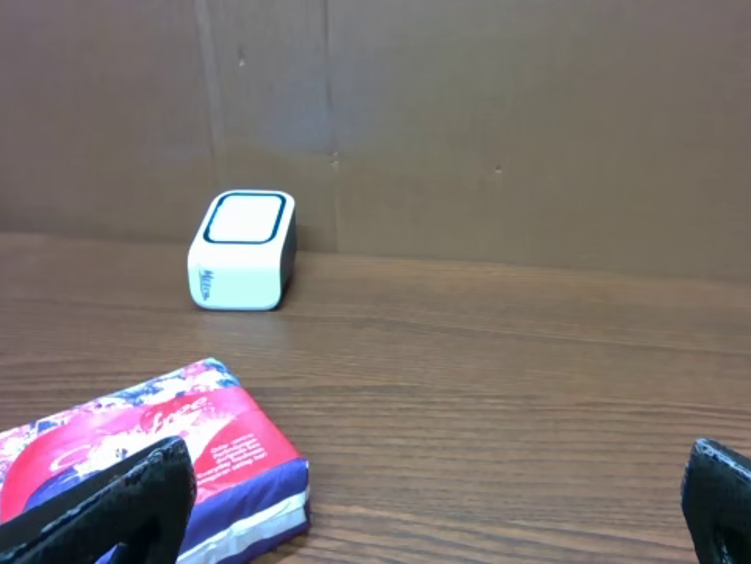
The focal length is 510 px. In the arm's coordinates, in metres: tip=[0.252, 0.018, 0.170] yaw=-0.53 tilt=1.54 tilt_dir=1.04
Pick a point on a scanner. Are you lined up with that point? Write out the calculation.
Scanner: at (241, 248)
Going straight down, the gripper lands: below the picture
Error right in the picture ≈ -0.187 m
Error up in the picture ≈ 0.385 m
Picture right, in the arm's axes = (cos(yaw), sin(yaw)) = (cos(-0.53), sin(-0.53)) = (0.863, -0.506)
Picture up, in the arm's axes = (-sin(yaw), cos(yaw)) = (0.506, 0.863)
Move = error right × picture right + error up × picture up = -0.187 × (0.863, -0.506) + 0.385 × (0.506, 0.863) = (0.033, 0.427) m
New position = tip + move = (0.252, 0.018) + (0.033, 0.427) = (0.285, 0.445) m
Length of the move = √(0.033² + 0.427²) = 0.428 m
Lined up (within 0.02 m)? 0.428 ≥ 0.02, so no
